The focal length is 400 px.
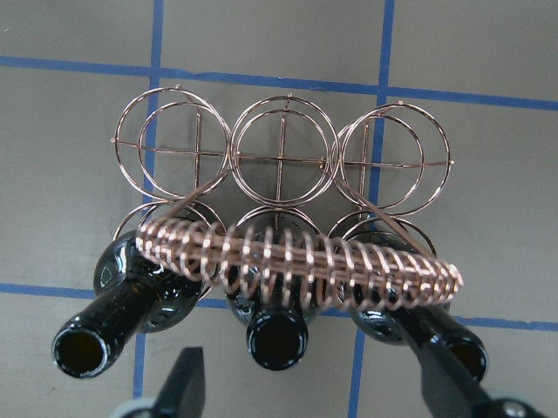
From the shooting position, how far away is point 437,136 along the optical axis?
0.426 meters

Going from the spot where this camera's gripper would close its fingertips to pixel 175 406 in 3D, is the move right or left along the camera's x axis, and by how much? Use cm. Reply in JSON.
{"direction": "left", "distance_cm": 4.1}

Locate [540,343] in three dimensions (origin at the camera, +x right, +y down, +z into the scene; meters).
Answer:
(0.285, 0.153, 0.445)

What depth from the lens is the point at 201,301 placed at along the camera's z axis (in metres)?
0.435

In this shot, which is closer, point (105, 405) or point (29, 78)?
point (29, 78)

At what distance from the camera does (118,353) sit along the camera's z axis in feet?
0.581

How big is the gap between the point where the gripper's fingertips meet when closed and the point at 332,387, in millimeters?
321

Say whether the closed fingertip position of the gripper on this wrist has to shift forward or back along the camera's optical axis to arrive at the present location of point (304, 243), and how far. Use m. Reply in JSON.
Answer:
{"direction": "back", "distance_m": 0.047}

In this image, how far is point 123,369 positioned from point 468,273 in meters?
0.392

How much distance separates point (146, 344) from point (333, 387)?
21.0cm

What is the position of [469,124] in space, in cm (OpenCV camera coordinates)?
(19.6, -8.7, 42.6)

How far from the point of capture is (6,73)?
0.415m

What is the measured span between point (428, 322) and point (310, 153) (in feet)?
0.843

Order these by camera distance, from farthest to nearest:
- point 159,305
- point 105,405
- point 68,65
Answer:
point 105,405, point 68,65, point 159,305

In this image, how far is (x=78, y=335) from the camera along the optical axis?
0.171 meters

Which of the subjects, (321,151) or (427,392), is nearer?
(427,392)

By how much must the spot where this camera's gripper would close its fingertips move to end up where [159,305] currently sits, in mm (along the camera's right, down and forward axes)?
(-90, 3, 96)

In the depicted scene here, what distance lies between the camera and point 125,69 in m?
0.417

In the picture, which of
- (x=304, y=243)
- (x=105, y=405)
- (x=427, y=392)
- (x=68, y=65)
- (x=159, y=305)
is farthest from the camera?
(x=105, y=405)

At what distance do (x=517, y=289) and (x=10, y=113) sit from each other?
22.57 inches

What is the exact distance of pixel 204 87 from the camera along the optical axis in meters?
0.419

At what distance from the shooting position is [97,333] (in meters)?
0.171

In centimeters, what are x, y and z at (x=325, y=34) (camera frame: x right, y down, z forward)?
(4.3, -17.8, 41.7)

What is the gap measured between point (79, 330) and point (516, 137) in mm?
440

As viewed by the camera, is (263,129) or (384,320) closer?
(384,320)

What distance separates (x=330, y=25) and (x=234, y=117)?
0.451 ft

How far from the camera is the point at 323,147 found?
16.73 inches
